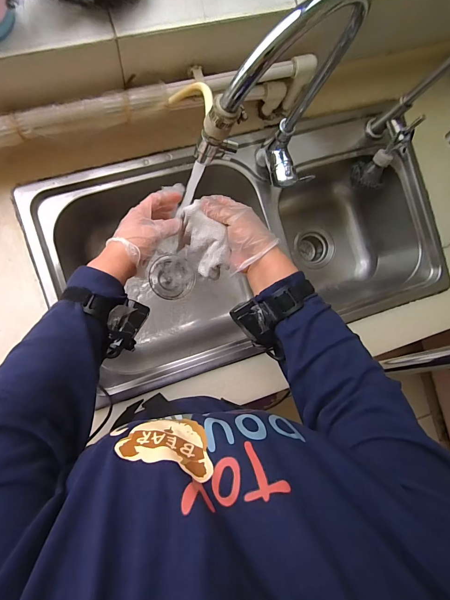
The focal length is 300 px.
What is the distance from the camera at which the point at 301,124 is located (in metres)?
0.640

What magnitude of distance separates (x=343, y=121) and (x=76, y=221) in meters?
0.587

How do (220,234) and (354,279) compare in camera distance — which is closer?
(220,234)

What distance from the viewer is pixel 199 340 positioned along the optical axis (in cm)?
68.9

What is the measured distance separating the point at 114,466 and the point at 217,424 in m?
0.102

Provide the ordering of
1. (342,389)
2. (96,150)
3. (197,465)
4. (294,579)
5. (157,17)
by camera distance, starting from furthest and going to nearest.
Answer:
(96,150) → (157,17) → (342,389) → (197,465) → (294,579)

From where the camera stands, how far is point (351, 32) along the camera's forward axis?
0.324 meters

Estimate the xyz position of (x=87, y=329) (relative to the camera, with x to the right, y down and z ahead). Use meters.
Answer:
(-0.160, 0.035, 0.340)

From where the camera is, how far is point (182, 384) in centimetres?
53.1

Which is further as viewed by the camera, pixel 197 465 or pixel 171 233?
pixel 171 233

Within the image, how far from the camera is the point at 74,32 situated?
37.2 centimetres

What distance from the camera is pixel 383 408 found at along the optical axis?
1.067ft

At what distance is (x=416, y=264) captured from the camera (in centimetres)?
65.7

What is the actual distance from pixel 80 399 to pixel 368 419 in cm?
30.7

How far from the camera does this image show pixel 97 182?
0.532 m

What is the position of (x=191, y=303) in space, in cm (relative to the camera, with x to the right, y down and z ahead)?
(-8.6, 0.9, 74.8)

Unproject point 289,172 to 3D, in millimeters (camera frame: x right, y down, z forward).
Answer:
(108, -218, 529)

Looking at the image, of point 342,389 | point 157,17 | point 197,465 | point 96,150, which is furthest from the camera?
point 96,150

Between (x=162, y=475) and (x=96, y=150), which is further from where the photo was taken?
(x=96, y=150)

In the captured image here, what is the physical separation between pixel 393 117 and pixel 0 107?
25.83 inches

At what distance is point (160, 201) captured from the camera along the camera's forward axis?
0.452 m

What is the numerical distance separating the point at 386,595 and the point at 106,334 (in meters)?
0.339

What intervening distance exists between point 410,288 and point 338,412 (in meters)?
0.418
